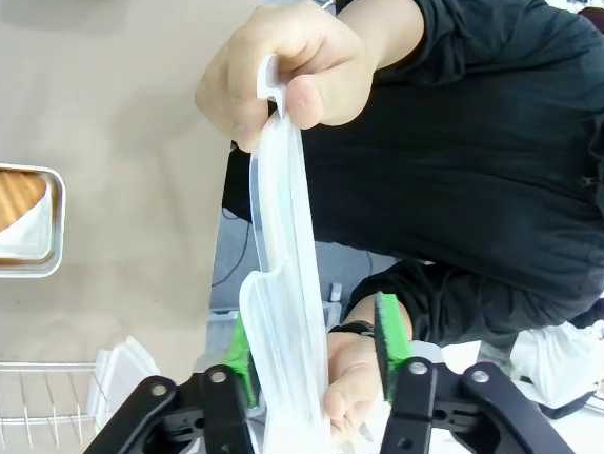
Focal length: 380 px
Measured from the camera, the spot at pixel [213, 234] is 0.594 m away.
From the viewpoint of this photo, the spot at pixel [26, 263] is 0.407 m away.
Looking through the camera, the spot at pixel [156, 423] is about 0.087 m away.
